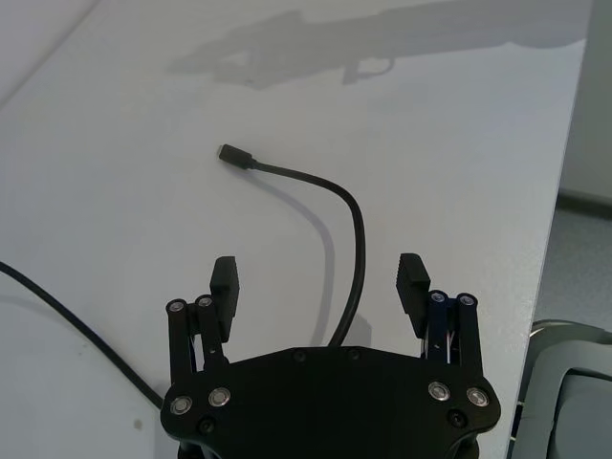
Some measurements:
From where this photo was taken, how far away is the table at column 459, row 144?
294mm

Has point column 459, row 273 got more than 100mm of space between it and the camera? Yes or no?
yes

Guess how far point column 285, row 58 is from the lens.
394mm

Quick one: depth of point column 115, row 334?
269mm

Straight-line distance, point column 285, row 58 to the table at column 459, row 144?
207mm

